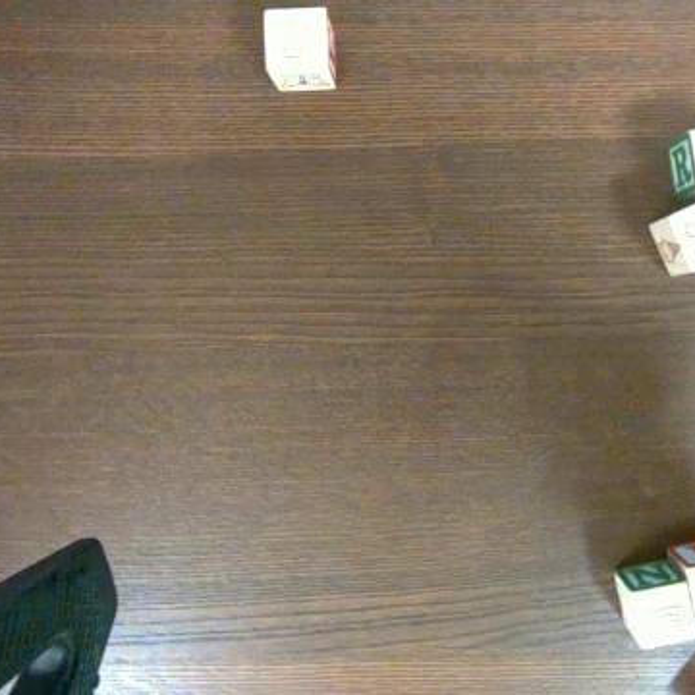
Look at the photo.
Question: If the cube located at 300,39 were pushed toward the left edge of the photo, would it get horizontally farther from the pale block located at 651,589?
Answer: yes

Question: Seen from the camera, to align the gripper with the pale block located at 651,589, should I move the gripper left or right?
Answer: right

